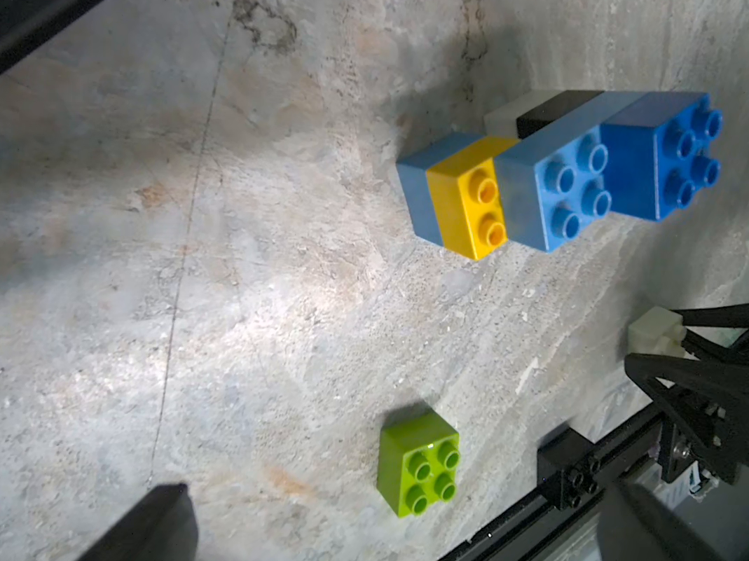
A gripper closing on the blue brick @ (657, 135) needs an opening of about 4 centimeters.
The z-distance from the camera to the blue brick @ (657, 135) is 15 centimeters.
